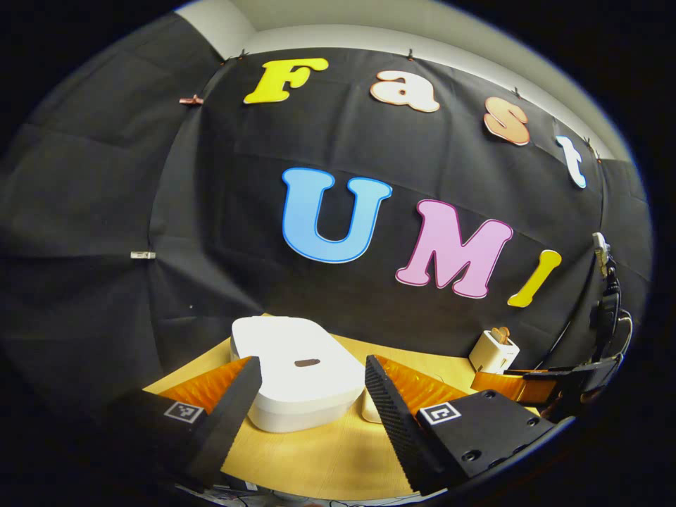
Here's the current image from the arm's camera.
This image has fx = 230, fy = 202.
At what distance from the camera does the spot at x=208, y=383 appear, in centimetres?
around 8.6cm
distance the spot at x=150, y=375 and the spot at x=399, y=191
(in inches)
around 47.4in
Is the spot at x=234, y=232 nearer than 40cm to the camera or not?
no
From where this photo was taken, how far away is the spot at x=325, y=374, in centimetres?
around 35.9cm
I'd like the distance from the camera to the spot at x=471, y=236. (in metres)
around 0.632m
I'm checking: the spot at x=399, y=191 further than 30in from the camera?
no
